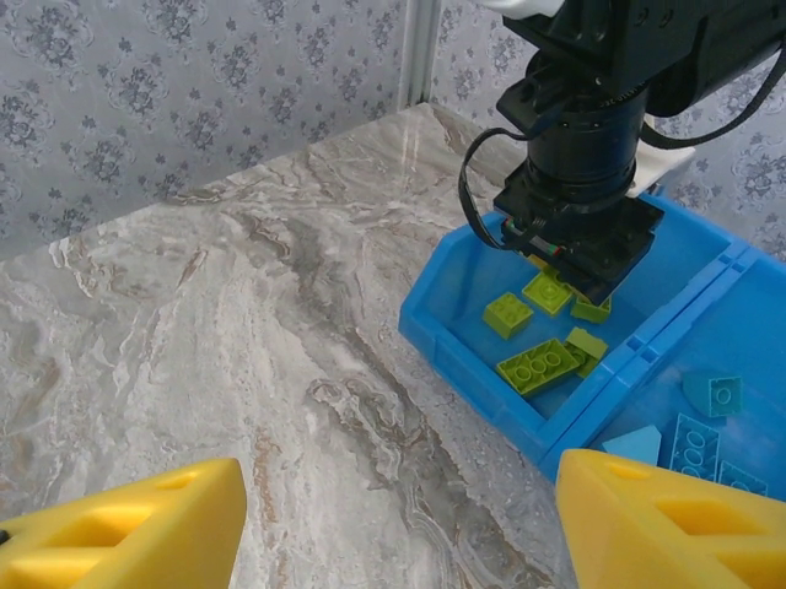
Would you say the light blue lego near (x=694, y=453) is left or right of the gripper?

Right.

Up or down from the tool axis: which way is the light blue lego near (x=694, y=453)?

Down.

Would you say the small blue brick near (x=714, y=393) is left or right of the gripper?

Right.

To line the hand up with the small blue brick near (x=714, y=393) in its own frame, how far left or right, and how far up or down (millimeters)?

Right 263 mm, then down 168 mm.

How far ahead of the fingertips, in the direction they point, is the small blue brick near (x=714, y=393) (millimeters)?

About 249 mm.

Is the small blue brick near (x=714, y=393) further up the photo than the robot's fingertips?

Yes.

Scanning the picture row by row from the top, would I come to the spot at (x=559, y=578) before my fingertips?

No.

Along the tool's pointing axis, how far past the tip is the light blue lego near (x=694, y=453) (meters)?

About 0.197 m.

